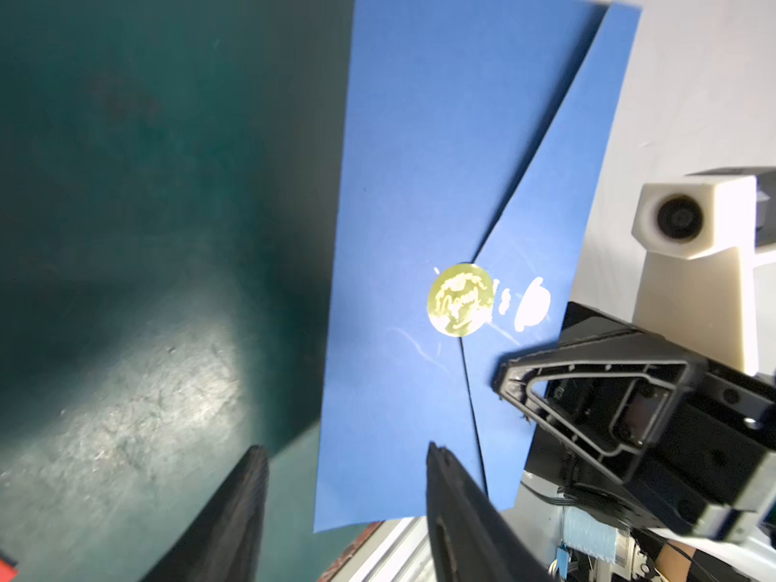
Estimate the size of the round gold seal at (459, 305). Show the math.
True size ≈ 3.1 cm
Edges: (454, 336), (468, 263)
Apparent size = sqrt((468 - 454)^2 + (336 - 263)^2) = 74 px
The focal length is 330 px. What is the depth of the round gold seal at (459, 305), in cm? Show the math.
Distance = focal length * true size / apparent size = 330 * 3.1 / 74 = 13.8 cm
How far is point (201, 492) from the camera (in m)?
0.15
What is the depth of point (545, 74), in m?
0.12
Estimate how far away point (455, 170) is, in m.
0.12
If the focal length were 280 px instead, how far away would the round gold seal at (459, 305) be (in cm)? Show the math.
Distance = focal length * true size / apparent size = 280 * 3.1 / 74 = 11.7 cm
